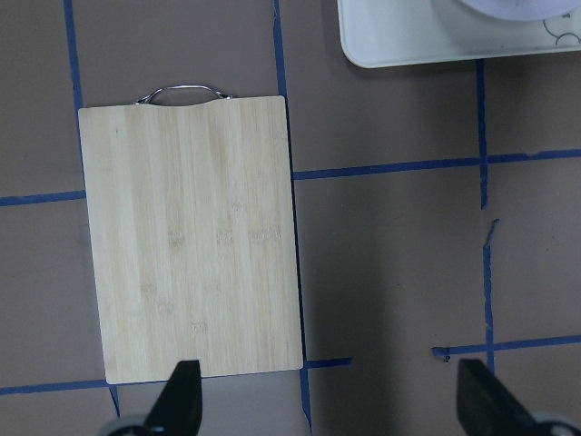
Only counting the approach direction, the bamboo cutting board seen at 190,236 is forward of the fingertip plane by 0.348 m.
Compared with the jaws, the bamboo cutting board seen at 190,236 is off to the left.
